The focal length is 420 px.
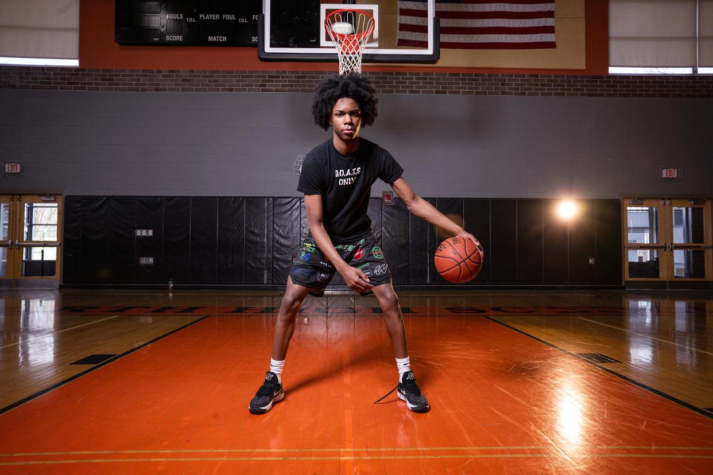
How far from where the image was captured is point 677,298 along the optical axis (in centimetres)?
788

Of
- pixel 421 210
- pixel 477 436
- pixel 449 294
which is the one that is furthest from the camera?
pixel 449 294

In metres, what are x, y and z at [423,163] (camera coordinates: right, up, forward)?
(1.49, 1.63, 9.30)

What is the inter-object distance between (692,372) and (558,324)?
1.89m

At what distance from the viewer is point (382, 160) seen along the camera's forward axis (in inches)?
96.8

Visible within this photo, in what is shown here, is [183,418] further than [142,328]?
No

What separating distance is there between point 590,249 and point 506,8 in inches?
219

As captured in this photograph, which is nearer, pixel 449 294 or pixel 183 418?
pixel 183 418

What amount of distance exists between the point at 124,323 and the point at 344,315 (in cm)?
254

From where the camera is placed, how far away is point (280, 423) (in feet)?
6.54

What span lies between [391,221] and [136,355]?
6608 millimetres

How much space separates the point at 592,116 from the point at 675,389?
850 cm

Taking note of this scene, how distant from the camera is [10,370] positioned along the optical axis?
9.21ft

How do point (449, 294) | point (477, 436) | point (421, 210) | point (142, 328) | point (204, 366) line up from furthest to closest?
1. point (449, 294)
2. point (142, 328)
3. point (204, 366)
4. point (421, 210)
5. point (477, 436)

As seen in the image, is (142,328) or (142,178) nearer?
(142,328)

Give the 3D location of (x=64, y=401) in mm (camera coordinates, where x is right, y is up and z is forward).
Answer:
(-1563, -881, 2250)

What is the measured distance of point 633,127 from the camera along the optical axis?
9.45 metres

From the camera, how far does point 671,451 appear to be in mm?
1707

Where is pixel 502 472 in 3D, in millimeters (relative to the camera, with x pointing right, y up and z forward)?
(538, -866, 1548)

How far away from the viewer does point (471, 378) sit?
2709 mm

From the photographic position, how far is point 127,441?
1.79m

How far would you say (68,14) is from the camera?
9.16 meters

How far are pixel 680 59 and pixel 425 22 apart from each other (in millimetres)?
5907
